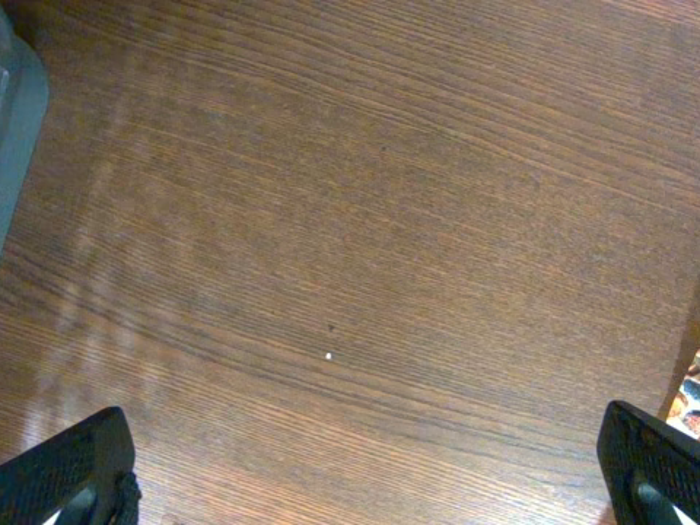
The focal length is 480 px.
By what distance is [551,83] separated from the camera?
0.890 feet

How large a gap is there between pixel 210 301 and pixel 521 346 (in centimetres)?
18.1

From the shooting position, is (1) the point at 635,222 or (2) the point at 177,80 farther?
(2) the point at 177,80

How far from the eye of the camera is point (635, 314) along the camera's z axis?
26.3cm

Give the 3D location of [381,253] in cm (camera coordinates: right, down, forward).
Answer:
(1.8, -0.6, 27.4)

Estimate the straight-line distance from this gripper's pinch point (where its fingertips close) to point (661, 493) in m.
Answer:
0.052

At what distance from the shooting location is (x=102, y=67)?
28.8 centimetres

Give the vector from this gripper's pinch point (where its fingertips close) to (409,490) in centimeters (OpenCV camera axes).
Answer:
(3.1, 9.6, 17.3)

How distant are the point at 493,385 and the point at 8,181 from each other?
0.301 m

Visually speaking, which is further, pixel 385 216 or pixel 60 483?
pixel 385 216

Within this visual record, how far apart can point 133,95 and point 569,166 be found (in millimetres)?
261

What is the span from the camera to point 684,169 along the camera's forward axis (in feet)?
0.867

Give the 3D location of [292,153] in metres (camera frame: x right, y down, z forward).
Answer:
(-0.033, -0.064, 0.279)

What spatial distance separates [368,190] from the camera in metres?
0.276

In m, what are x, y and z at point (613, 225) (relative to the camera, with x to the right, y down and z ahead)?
(0.152, -0.022, 0.266)

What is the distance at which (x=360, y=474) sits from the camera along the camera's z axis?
0.270 m

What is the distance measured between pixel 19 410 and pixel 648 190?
38.9 cm

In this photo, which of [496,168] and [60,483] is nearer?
[60,483]

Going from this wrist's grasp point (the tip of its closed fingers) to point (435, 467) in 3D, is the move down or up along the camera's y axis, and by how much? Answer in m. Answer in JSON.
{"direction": "down", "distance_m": 0.083}

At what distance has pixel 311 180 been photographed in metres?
0.278

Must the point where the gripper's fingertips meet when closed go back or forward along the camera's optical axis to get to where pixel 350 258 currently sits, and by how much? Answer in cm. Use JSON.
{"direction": "forward", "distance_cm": 18.0}

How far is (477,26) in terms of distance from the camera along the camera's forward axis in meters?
0.275

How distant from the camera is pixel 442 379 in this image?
0.883ft

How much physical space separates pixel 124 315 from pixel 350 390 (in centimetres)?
13.9

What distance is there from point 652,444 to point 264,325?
223 millimetres
